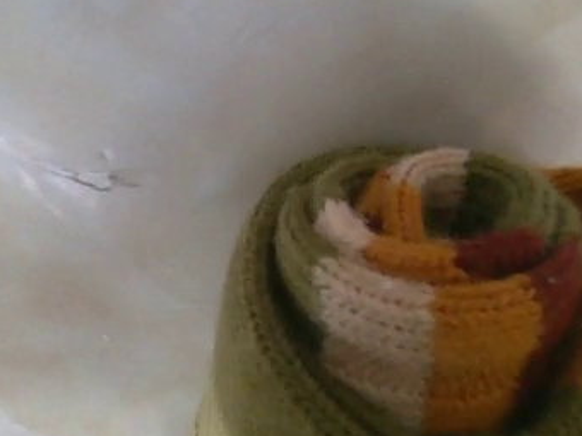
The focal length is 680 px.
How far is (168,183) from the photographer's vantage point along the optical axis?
9.8 centimetres

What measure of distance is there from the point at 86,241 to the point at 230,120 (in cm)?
2.9

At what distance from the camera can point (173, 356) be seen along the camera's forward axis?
0.396 ft

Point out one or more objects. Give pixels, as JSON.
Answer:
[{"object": "olive green sock", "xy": [435, 366]}]

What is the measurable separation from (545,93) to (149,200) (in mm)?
64

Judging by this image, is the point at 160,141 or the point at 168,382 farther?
the point at 168,382

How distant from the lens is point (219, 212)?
10.4 centimetres

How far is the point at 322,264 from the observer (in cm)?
7.1

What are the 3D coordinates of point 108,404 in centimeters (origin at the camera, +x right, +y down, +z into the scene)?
(-3.4, 3.5, 12.3)

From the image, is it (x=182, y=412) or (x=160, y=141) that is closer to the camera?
(x=160, y=141)

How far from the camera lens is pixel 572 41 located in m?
0.106

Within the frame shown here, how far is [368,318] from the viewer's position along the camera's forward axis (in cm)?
6.9

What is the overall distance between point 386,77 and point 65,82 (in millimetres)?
45

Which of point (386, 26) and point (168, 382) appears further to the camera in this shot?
point (168, 382)

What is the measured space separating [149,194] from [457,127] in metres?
0.049

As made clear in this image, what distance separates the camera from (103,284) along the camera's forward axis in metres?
0.106

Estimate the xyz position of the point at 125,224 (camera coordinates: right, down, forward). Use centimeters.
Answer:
(-2.5, 0.1, 10.0)

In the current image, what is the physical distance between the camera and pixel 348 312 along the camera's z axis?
69mm
